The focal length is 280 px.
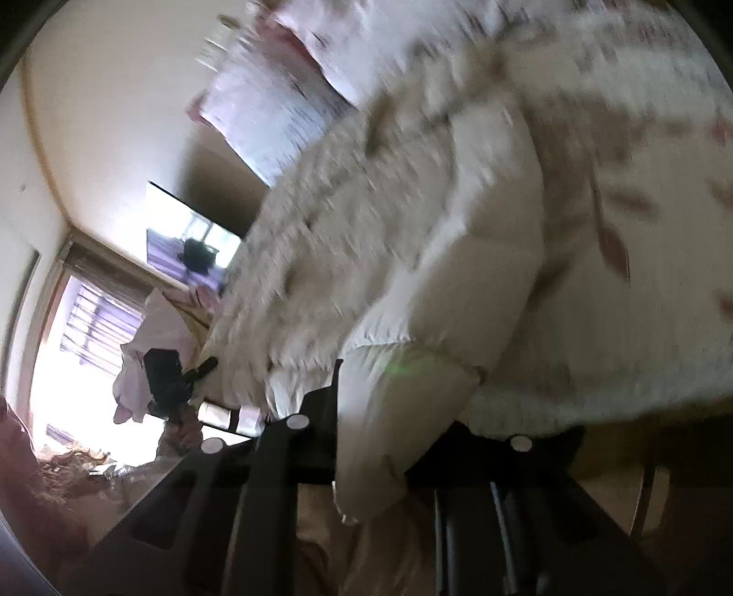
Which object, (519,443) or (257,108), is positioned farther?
(257,108)

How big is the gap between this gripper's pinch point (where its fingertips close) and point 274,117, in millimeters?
692

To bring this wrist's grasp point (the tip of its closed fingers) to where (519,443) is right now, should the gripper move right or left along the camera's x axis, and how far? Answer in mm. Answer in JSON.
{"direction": "right", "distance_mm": 41}

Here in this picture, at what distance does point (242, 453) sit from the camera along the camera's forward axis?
2.58 inches

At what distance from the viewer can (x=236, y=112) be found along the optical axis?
58.9 centimetres

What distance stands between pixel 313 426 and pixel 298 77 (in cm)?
67.1

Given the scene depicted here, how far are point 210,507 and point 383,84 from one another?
0.571 metres

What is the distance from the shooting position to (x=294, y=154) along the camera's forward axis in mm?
644

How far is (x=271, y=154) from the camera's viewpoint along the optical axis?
0.673 m

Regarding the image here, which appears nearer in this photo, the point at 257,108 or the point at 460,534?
the point at 460,534

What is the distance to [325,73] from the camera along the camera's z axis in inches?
17.91

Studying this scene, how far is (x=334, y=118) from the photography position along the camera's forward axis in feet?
1.740

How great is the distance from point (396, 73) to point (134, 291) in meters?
3.758

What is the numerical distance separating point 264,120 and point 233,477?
2.490 feet

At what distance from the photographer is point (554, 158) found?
15.0cm

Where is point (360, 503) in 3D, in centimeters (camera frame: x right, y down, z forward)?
(-0.1, 5.6, 6.4)

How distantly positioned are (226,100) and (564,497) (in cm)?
89.3

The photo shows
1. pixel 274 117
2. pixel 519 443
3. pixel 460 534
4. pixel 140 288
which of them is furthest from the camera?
pixel 140 288

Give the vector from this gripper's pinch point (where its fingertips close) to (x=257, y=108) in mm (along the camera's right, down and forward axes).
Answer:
(-267, -517, 430)

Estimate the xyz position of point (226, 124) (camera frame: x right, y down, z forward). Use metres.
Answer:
(-0.397, -0.511, 0.642)

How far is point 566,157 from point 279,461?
9.03 inches

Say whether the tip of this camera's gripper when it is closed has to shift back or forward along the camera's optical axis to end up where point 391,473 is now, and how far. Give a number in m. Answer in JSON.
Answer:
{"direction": "back", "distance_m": 0.066}

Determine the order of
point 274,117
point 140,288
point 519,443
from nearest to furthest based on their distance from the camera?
point 519,443 → point 274,117 → point 140,288

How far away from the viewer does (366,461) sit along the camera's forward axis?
0.064 metres

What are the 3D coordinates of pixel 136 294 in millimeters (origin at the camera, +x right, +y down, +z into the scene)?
(-2844, -76, 2747)

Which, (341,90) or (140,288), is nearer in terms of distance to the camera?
(341,90)

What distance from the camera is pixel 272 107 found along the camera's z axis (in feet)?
1.797
